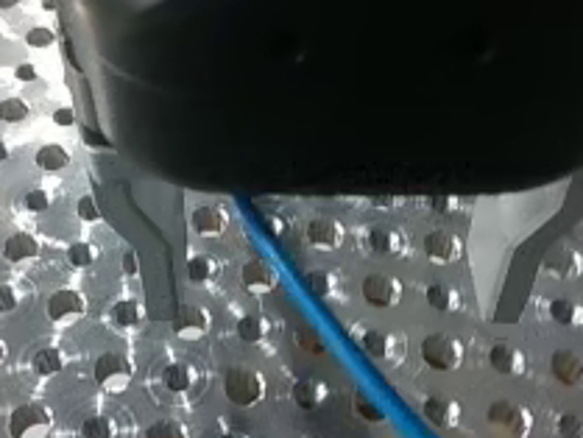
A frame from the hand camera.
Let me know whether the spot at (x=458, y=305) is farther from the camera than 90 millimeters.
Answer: Yes
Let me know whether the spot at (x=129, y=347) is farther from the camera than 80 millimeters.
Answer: Yes
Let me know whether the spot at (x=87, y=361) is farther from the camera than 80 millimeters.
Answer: Yes
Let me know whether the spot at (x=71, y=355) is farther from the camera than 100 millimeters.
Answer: Yes
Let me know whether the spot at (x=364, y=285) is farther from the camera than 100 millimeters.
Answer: Yes
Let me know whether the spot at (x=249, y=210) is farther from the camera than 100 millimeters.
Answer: Yes
